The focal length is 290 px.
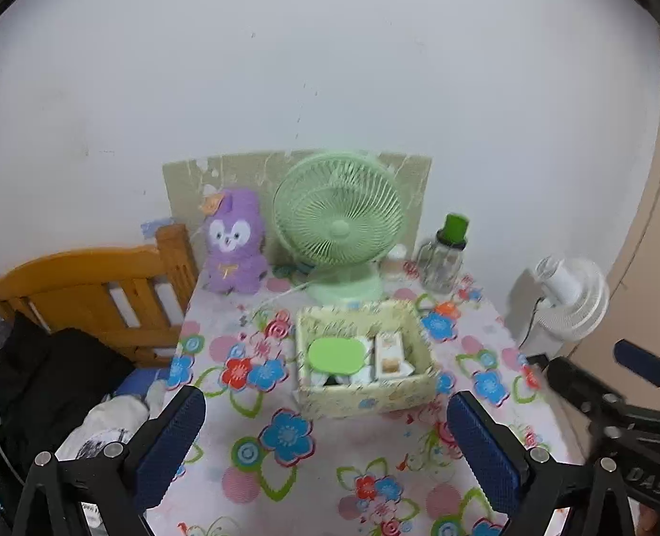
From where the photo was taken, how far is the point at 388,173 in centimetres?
41.6

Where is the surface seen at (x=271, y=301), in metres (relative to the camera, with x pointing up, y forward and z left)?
(-0.072, 0.622, 0.127)

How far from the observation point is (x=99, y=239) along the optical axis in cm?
59.1

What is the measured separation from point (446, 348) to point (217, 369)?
1.434ft

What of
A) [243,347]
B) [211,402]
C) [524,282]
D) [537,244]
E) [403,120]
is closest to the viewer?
[211,402]

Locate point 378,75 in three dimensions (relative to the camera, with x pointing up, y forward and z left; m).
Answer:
(0.398, 0.496, -0.098)

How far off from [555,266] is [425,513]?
74.5 centimetres

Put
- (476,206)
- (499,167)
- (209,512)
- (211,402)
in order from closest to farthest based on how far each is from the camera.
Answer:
(209,512) < (211,402) < (499,167) < (476,206)

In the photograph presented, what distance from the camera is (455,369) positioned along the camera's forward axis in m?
0.487

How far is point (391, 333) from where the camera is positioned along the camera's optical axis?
0.499 metres

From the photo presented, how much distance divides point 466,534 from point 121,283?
918 mm

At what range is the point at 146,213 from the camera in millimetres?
591

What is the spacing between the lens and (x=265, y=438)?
372 millimetres

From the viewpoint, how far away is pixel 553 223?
2.486 feet

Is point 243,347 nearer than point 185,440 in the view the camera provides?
No

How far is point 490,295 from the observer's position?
0.913m

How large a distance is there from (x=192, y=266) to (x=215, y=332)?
0.207 meters

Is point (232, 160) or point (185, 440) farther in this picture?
point (232, 160)

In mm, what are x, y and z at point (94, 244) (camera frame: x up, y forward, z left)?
(88, 593, 626)

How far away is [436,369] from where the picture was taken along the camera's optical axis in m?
0.376

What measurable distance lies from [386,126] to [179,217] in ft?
1.663

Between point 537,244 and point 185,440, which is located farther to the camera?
point 537,244

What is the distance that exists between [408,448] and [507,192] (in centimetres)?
69.1
